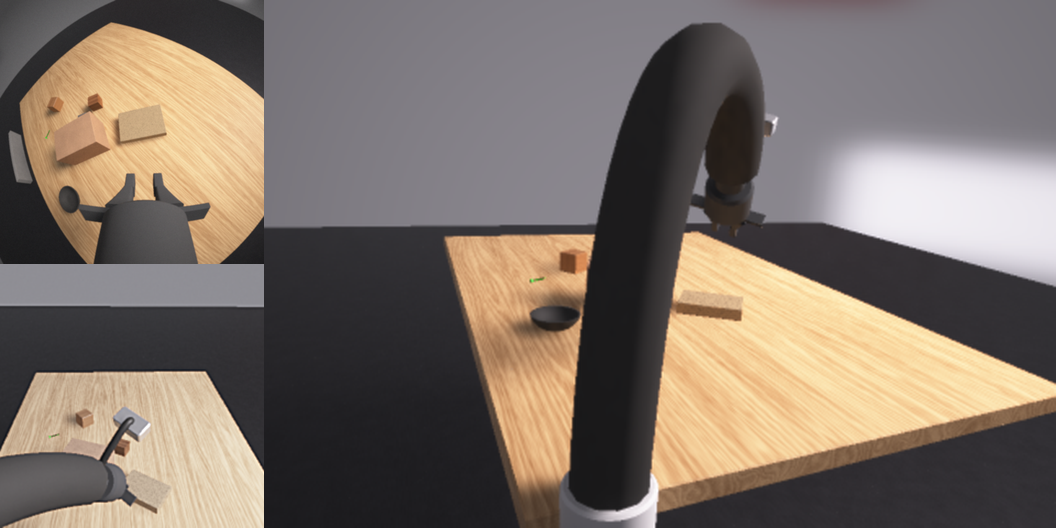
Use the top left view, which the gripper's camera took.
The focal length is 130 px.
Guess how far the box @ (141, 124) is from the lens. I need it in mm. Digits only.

355

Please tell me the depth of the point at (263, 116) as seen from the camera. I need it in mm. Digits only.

278

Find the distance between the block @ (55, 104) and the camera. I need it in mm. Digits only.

464

